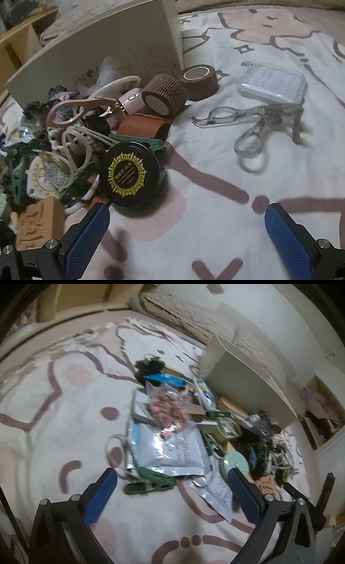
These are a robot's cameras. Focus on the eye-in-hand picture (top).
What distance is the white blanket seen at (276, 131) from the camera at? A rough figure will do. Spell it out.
fourteen centimetres
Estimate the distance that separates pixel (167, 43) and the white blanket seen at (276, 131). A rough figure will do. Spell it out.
fifteen centimetres
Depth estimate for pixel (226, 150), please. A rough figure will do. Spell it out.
fourteen centimetres
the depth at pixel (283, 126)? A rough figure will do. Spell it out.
fourteen centimetres
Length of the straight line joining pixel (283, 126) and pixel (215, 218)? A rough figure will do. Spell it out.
ten centimetres
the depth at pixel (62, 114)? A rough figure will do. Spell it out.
seventeen centimetres
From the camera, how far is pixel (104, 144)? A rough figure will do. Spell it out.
fifteen centimetres
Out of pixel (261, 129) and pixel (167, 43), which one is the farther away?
pixel (167, 43)
